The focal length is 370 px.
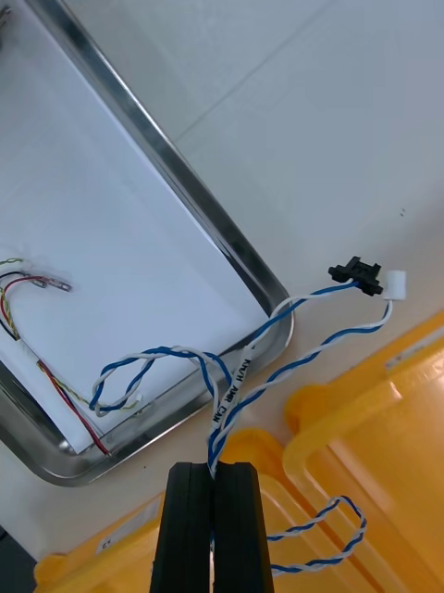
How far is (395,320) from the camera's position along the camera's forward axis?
0.277m

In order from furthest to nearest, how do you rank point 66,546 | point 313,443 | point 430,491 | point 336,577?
point 66,546
point 336,577
point 430,491
point 313,443

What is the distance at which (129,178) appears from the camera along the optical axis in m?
0.265

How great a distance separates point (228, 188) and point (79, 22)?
149 mm

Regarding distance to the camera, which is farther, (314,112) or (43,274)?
(43,274)

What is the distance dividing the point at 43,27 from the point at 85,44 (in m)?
0.030

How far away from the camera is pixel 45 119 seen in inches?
10.19

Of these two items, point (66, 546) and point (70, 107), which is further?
point (66, 546)

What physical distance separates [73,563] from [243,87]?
0.428 m

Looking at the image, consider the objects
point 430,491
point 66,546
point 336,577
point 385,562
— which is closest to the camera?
point 385,562

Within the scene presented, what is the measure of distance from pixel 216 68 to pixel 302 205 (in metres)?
0.110

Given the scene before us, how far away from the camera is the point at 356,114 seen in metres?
0.245

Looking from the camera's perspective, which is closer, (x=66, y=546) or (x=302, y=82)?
(x=302, y=82)

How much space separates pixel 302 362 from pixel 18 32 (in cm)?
31.1

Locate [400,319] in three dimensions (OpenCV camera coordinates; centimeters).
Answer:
(14.2, 1.7, 27.6)

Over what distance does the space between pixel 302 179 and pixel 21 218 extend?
0.212 m

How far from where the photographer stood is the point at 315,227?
10.45 inches

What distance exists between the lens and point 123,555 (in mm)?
270

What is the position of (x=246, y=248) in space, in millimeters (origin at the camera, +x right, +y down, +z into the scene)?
(24, -35, 269)

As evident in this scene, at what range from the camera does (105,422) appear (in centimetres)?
31.5

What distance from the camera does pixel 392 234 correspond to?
10.32 inches

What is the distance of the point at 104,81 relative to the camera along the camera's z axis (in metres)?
0.250

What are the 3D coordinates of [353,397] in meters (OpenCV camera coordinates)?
(0.088, 0.063, 0.229)
